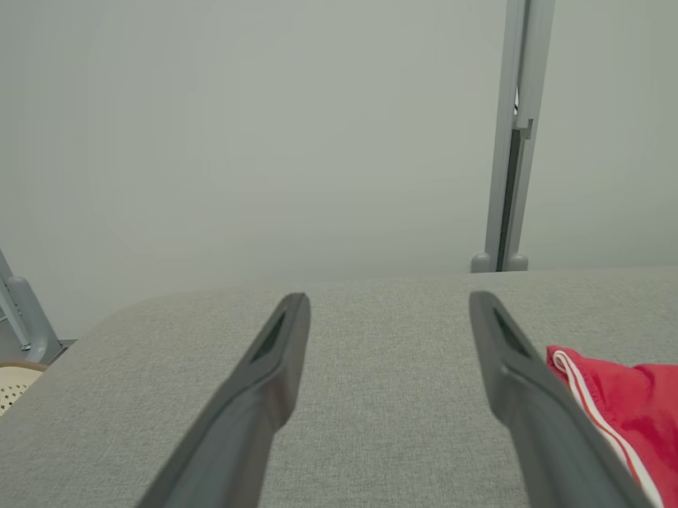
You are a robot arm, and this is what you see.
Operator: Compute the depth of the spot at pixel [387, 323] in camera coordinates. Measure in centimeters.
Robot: 40.1 centimeters
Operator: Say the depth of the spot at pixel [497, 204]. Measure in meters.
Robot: 0.762 meters
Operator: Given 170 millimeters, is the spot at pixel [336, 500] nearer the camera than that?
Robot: no
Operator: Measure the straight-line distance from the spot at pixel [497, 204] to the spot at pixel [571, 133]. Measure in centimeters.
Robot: 18.0 centimeters
